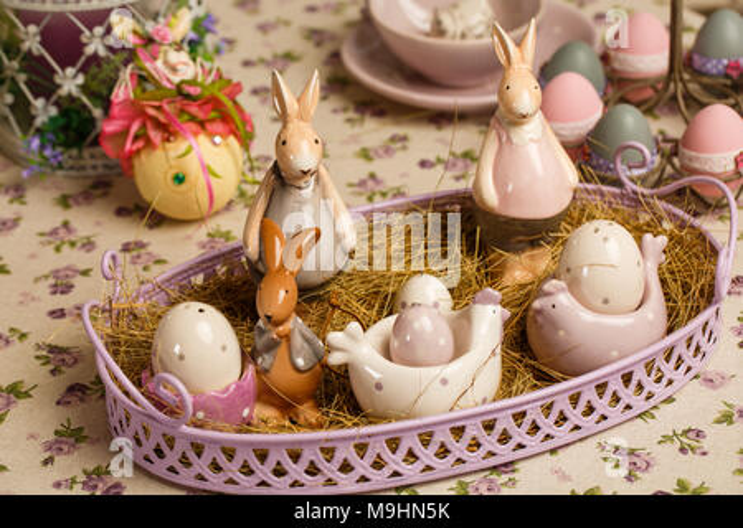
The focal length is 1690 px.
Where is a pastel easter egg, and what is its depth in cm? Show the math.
Location: (187, 175)
Edges: (136, 183), (241, 165)
Apparent size = √((241 − 136)² + (183 − 165)²) = 107 px
Actual size ≈ 6.7 cm
Distance from the camera = focal length × actual size / apparent size = 1690 × 6.7 / 107 = 105.8 cm
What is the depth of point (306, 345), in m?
0.853
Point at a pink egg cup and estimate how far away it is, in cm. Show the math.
Location: (207, 403)
Edges: (144, 390), (255, 403)
Apparent size = √((255 − 144)² + (403 − 390)²) = 112 px
Actual size ≈ 5.5 cm
Distance from the camera = focal length × actual size / apparent size = 1690 × 5.5 / 112 = 83.0 cm
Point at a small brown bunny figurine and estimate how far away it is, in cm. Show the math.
Location: (284, 334)
Edges: (271, 220), (288, 418)
Apparent size = √((288 − 271)² + (418 − 220)²) = 199 px
Actual size ≈ 10.0 cm
Distance from the camera = focal length × actual size / apparent size = 1690 × 10.0 / 199 = 84.9 cm
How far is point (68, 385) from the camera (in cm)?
93.5
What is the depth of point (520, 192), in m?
0.929
